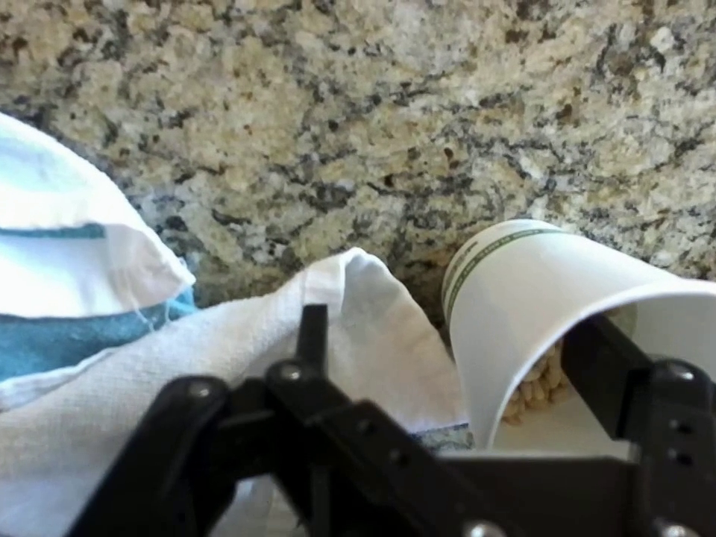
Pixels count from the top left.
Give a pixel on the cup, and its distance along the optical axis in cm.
(531, 294), 14.2 cm
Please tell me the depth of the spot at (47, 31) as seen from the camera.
18.7 cm.
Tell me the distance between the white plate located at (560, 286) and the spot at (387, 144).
I don't see the white plate anywhere in the frame.
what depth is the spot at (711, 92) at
20.8 cm.
